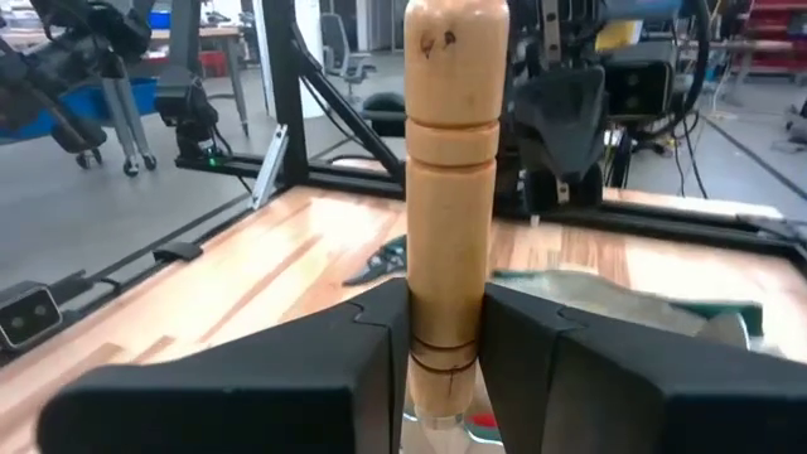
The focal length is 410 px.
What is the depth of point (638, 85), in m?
0.291
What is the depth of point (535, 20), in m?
0.269
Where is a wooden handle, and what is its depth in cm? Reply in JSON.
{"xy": [455, 29], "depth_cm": 6.6}
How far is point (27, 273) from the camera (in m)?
1.997
